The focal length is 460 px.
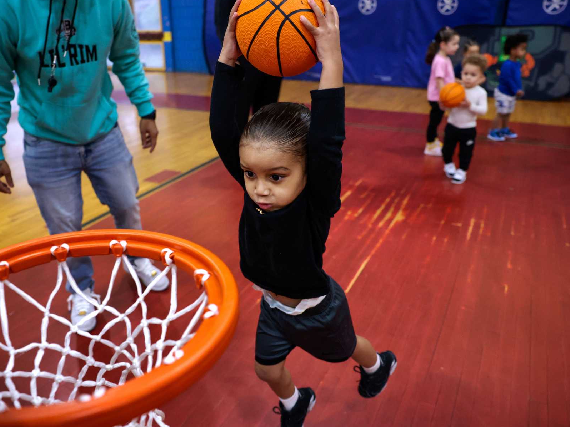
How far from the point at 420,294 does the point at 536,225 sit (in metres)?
1.48

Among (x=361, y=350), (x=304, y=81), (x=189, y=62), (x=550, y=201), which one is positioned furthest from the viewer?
(x=189, y=62)

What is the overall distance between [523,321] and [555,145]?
3.99 meters

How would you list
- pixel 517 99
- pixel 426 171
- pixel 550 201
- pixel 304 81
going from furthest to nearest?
pixel 304 81, pixel 517 99, pixel 426 171, pixel 550 201

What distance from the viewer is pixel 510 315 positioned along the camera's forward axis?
254 centimetres

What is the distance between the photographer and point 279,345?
160cm

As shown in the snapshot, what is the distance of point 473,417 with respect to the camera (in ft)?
6.27

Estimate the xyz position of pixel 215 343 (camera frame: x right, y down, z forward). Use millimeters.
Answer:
(-161, 298, 1042)

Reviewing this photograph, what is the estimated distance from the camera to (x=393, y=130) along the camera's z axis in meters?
6.33

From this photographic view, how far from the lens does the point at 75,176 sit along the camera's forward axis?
222 cm

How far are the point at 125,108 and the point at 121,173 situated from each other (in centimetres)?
587

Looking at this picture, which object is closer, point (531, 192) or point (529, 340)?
point (529, 340)

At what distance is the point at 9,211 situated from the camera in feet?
12.4

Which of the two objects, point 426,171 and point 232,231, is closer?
point 232,231

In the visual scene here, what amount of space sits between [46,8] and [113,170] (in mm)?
778

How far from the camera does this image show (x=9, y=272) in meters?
1.43

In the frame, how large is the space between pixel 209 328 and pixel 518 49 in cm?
586

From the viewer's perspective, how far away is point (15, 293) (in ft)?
8.61

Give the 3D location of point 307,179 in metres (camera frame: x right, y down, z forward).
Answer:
(0.07, -0.10, 1.36)

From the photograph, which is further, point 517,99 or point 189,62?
point 189,62

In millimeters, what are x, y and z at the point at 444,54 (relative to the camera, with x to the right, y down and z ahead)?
(1655, -1653, 4843)

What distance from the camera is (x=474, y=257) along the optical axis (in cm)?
314

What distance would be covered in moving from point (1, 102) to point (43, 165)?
326 millimetres
